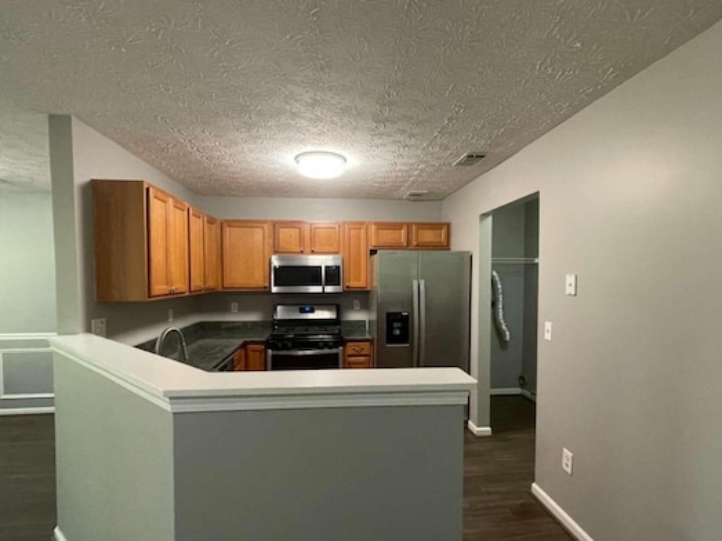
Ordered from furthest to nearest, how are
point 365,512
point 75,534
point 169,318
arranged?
1. point 169,318
2. point 75,534
3. point 365,512

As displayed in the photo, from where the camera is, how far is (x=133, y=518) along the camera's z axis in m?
1.26

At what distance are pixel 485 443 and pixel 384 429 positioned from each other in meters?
2.66

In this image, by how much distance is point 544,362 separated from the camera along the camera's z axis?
238cm

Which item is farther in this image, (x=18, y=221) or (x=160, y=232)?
(x=18, y=221)

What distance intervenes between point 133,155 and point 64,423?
1937 millimetres

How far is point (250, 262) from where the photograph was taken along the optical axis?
4.06m

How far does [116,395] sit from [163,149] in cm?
197

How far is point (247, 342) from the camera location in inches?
149

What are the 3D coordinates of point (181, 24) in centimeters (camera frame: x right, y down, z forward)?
(-65, -90, 133)

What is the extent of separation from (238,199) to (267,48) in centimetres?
303

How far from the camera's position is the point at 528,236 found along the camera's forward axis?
4669 mm

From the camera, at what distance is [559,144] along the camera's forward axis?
7.36 feet

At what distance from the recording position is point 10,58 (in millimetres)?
1549

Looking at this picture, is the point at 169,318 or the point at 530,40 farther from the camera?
the point at 169,318

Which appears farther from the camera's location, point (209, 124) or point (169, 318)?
point (169, 318)

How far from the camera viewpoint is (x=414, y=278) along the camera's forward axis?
3654mm

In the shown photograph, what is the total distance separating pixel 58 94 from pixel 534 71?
2.35 meters

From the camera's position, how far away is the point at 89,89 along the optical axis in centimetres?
180

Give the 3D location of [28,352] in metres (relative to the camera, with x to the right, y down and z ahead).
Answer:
(-3.78, 0.95, 3.96)

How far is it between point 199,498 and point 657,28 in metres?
2.31

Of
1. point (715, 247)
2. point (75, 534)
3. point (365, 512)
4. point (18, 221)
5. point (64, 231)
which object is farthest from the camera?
point (18, 221)

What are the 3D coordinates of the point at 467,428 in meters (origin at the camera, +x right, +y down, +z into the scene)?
(1.13, 1.68, 3.60)
